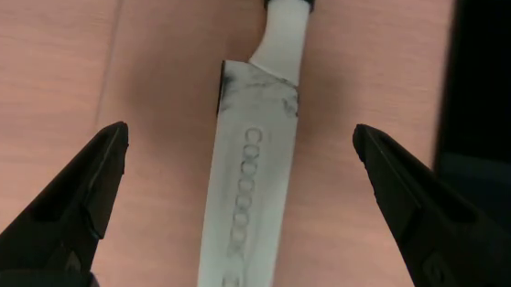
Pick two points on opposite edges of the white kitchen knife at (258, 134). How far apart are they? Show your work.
True span ≈ 4.4 cm
Edges: (217, 129), (294, 140)
Apparent span = sqrt((294 - 217)^2 + (140 - 129)^2) = 78 px
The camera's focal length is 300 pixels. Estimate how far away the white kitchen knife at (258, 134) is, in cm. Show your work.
Depth = focal length * true span / apparent span = 300 * 4.4 / 78 = 16.9 cm
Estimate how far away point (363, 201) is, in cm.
17.9
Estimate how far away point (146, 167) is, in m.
0.18
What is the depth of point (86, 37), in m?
0.18
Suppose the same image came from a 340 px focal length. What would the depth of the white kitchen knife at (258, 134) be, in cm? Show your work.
Depth = focal length * true span / apparent span = 340 * 4.4 / 78 = 19.2 cm
